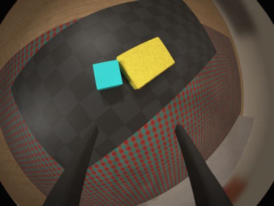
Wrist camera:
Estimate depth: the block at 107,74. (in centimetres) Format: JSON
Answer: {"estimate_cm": 13.9}
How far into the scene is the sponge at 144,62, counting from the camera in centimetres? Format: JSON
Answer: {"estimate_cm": 16.6}
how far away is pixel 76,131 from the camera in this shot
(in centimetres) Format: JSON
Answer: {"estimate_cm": 16.5}
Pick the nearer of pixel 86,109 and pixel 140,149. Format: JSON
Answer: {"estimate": "pixel 86,109"}
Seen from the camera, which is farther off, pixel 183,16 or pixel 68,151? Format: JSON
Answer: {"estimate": "pixel 183,16"}
